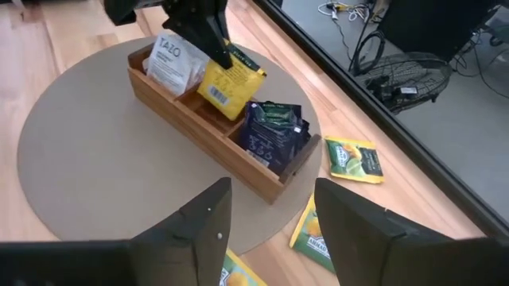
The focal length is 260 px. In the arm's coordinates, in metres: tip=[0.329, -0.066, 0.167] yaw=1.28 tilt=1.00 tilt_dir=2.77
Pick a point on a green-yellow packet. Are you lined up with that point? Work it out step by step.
Green-yellow packet: at (237, 275)
Going straight down, the gripper lands at: (241, 270)
Gap right in the picture: about -0.003 m
Gap up in the picture: about -0.005 m
Picture right, in the arm's axes = (cos(yaw), sin(yaw)) = (cos(1.28), sin(1.28)) = (0.287, 0.958)
Picture up, in the arm's axes = (-sin(yaw), cos(yaw)) = (-0.958, 0.287)
Move = gap right * picture right + gap up * picture up = -0.003 * (0.287, 0.958) + (-0.005) * (-0.958, 0.287) = (0.004, -0.004) m
Target = tip + move = (0.329, -0.066) + (0.004, -0.004) = (0.333, -0.070) m
Distance to move = sqrt(0.004^2 + (-0.004)^2) = 0.006 m
Lined up (within 0.02 m)? 0.006 < 0.02, so yes
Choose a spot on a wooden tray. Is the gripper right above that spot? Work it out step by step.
Wooden tray: at (186, 110)
Going straight down, the gripper lands at: (241, 270)
Gap right in the picture: about -0.072 m
Gap up in the picture: about 0.158 m
Picture right, in the arm's axes = (cos(yaw), sin(yaw)) = (cos(1.28), sin(1.28)) = (0.287, 0.958)
Picture up, in the arm's axes = (-sin(yaw), cos(yaw)) = (-0.958, 0.287)
Move = gap right * picture right + gap up * picture up = -0.072 * (0.287, 0.958) + 0.158 * (-0.958, 0.287) = (-0.172, -0.024) m
Target = tip + move = (0.329, -0.066) + (-0.172, -0.024) = (0.157, -0.090) m
Distance to move = sqrt((-0.172)^2 + (-0.024)^2) = 0.174 m
Lined up (within 0.02 m)? 0.174 >= 0.02, so no
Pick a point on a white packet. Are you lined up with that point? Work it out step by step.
White packet: at (177, 60)
Going straight down, the gripper lands at: (241, 270)
Gap right in the picture: about -0.090 m
Gap up in the picture: about 0.212 m
Picture right, in the arm's axes = (cos(yaw), sin(yaw)) = (cos(1.28), sin(1.28)) = (0.287, 0.958)
Picture up, in the arm's axes = (-sin(yaw), cos(yaw)) = (-0.958, 0.287)
Move = gap right * picture right + gap up * picture up = -0.090 * (0.287, 0.958) + 0.212 * (-0.958, 0.287) = (-0.229, -0.025) m
Target = tip + move = (0.329, -0.066) + (-0.229, -0.025) = (0.100, -0.091) m
Distance to move = sqrt((-0.229)^2 + (-0.025)^2) = 0.230 m
Lined up (within 0.02 m)? 0.230 >= 0.02, so no
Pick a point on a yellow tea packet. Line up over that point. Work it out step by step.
Yellow tea packet: at (228, 86)
Going straight down, the gripper lands at: (241, 270)
Gap right in the picture: about -0.026 m
Gap up in the picture: about 0.184 m
Picture right, in the arm's axes = (cos(yaw), sin(yaw)) = (cos(1.28), sin(1.28)) = (0.287, 0.958)
Picture up, in the arm's axes = (-sin(yaw), cos(yaw)) = (-0.958, 0.287)
Move = gap right * picture right + gap up * picture up = -0.026 * (0.287, 0.958) + 0.184 * (-0.958, 0.287) = (-0.184, 0.028) m
Target = tip + move = (0.329, -0.066) + (-0.184, 0.028) = (0.145, -0.038) m
Distance to move = sqrt((-0.184)^2 + 0.028^2) = 0.186 m
Lined up to begin with (within 0.02 m)? 0.186 >= 0.02, so no
